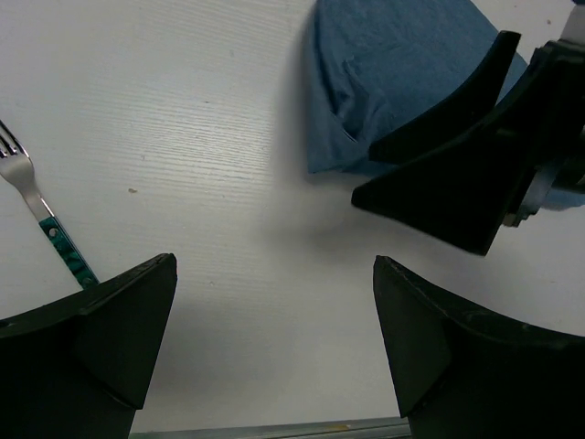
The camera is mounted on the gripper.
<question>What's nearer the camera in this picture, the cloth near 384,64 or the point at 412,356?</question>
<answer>Looks like the point at 412,356.</answer>
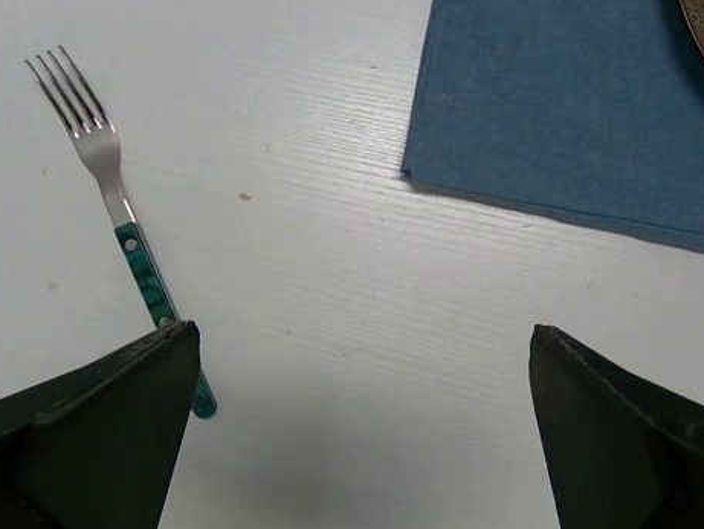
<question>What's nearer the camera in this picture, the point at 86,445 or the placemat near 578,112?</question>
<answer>Looks like the point at 86,445.</answer>
